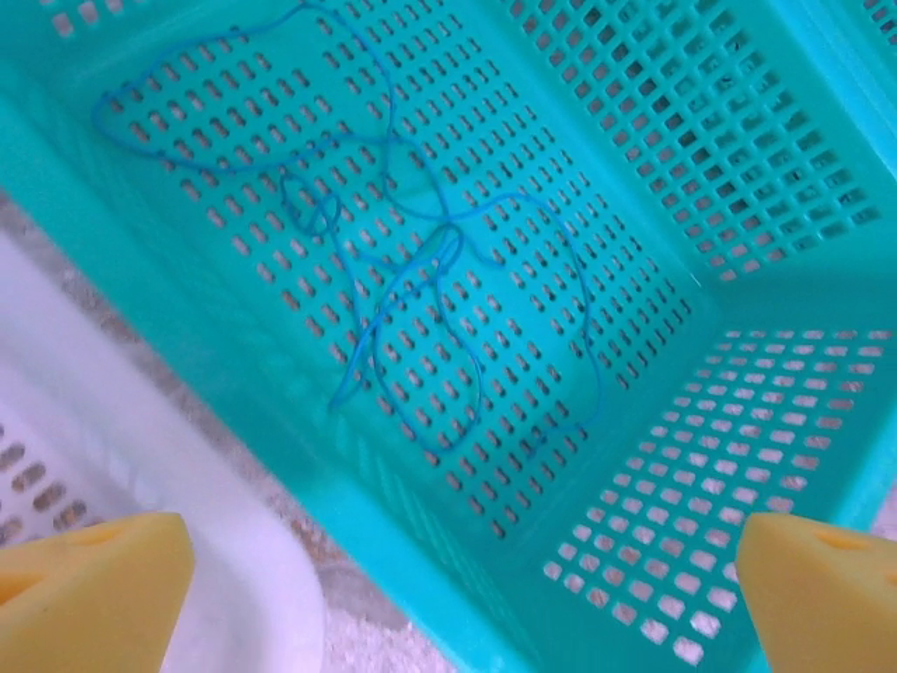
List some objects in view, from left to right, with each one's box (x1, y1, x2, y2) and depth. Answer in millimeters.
teal plastic basket: [0, 0, 897, 673], 274 mm
white plastic basket: [0, 236, 324, 673], 188 mm
blue string: [90, 3, 601, 453], 242 mm

